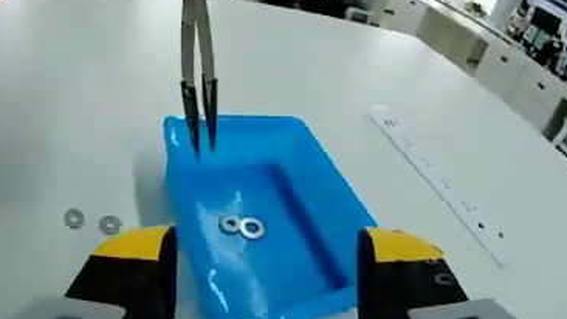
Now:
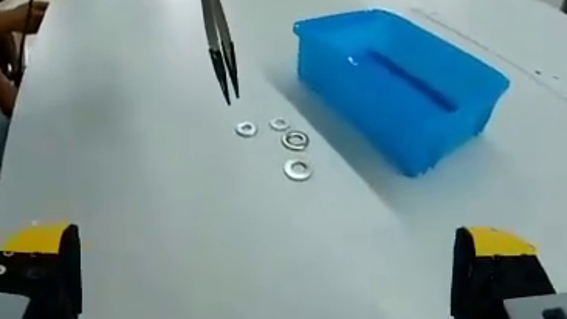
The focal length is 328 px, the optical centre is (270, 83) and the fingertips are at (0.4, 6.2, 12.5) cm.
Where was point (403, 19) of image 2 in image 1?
[315, 139]
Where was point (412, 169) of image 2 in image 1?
out of view
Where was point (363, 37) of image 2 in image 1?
[268, 147]
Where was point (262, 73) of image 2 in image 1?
[132, 161]
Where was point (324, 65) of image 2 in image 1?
[182, 183]
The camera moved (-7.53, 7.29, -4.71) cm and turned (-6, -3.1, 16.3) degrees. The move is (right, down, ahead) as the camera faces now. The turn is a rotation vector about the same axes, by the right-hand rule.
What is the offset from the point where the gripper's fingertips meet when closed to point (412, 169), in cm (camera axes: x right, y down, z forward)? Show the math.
Same point in image 1: out of view, so can't triangulate
Depth by eye ~ 20.1 cm
Right of the camera ~ 9.6 cm
Down from the camera ~ 5.8 cm
Offset = (right, down, depth) - fingertips = (9.6, 5.8, 20.1) - (0.4, 6.2, 12.5) = (9.2, -0.4, 7.6) cm
Would closing now pinch that exact spot? no
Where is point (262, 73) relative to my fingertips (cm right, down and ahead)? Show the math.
Same point in image 1: (132, 161)
Lens distortion: too large to triangulate
Depth by eye ~ 31.9 cm
Right of the camera = (x - centre x) * depth / focal length = (262 - 270) * 31.9 / 328 = -0.8 cm
Down from the camera = (y - centre y) * depth / focal length = (73 - 83) * 31.9 / 328 = -1.0 cm
Offset = (right, down, depth) - fingertips = (-0.8, -1.0, 31.9) - (0.4, 6.2, 12.5) = (-1.2, -7.2, 19.4) cm
Would closing now pinch that exact spot? no
